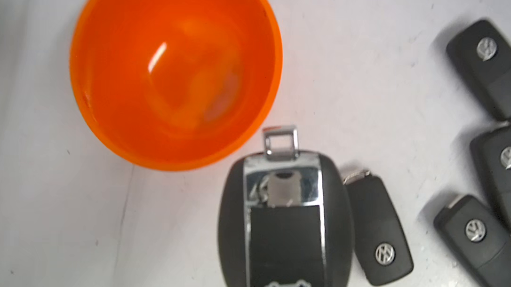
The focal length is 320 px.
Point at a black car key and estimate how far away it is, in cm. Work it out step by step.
Location: (474, 235)
Edges: (466, 265), (507, 231)
Apparent size = √((507 − 466)² + (265 − 231)²) = 53 px
Actual size ≈ 3.3 cm
Distance from the camera = focal length × actual size / apparent size = 320 × 3.3 / 53 = 19.9 cm
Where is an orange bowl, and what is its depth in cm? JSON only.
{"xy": [176, 44], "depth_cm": 20.8}
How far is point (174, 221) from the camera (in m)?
0.214
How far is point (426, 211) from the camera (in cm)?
21.4
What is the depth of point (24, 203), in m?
0.215
